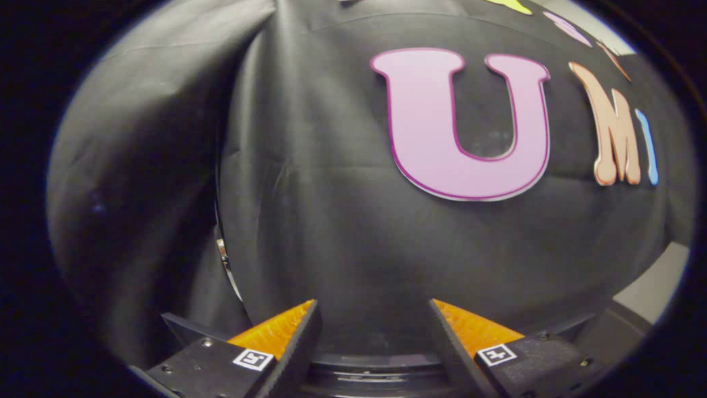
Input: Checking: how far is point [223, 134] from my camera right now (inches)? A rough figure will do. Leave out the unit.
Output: 11
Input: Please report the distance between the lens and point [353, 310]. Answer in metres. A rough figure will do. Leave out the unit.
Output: 0.33
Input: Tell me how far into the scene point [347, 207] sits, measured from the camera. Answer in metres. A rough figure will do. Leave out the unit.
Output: 0.32
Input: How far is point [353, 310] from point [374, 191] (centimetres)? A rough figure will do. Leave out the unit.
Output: 23
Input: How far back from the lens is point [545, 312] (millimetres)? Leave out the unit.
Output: 267
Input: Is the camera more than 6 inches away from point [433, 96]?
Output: Yes
